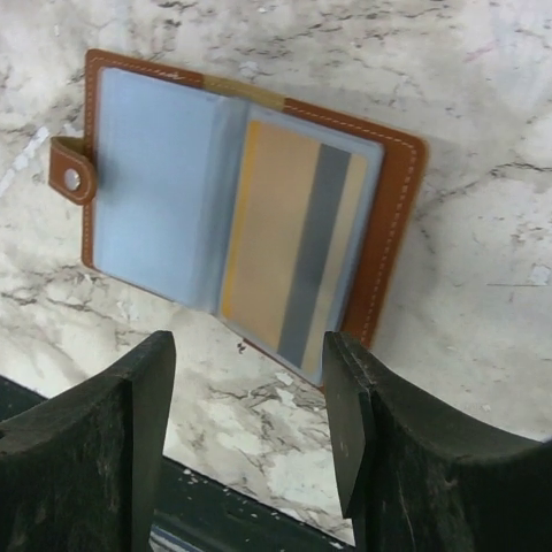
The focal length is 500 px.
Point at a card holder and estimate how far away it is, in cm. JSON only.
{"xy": [243, 190], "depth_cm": 19.3}
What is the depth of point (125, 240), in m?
0.230
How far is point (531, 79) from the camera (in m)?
0.154
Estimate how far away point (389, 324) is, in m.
0.203
